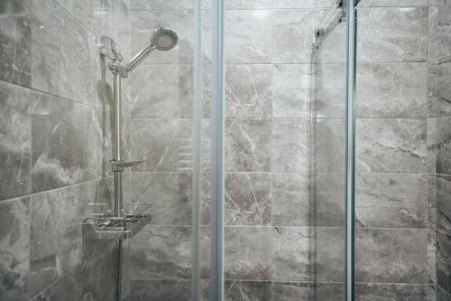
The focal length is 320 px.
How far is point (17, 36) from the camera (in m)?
1.049
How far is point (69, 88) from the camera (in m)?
1.150
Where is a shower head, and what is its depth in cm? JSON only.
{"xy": [156, 43], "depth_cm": 130.5}
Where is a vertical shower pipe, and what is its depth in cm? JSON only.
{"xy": [117, 143], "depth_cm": 118.7}
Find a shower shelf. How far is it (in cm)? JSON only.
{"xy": [115, 226], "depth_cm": 118.8}
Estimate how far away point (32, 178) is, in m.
1.164
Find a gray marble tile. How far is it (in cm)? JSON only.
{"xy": [54, 234], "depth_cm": 112.8}
